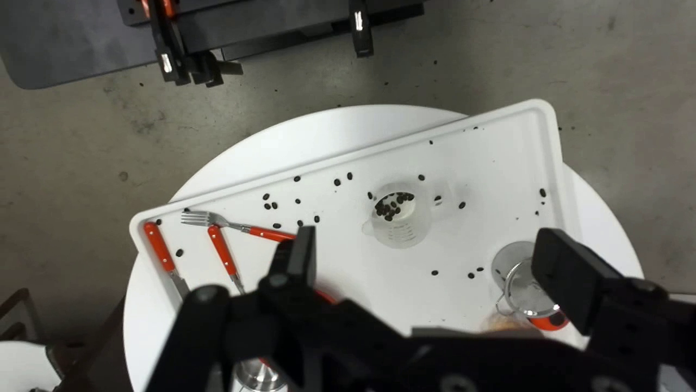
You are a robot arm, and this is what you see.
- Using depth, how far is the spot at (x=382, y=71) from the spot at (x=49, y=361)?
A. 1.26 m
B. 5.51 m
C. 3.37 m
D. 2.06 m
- A
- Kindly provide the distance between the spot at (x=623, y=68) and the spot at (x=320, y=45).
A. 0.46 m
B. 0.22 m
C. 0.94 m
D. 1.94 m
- C
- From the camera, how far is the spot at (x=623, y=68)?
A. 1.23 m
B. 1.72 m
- A
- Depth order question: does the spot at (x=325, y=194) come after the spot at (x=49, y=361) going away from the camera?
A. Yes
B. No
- B
